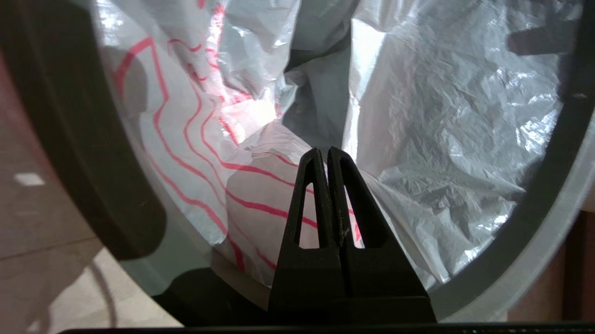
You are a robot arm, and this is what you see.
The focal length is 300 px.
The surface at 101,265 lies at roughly 30.7 centimetres from the camera.
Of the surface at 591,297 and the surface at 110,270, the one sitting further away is the surface at 591,297.
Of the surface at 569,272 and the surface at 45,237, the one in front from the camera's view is the surface at 45,237.
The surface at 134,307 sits 32.8 centimetres from the camera.
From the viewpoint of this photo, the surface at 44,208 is 27.9 centimetres away.
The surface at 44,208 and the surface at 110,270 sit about 8.7 centimetres from each other.
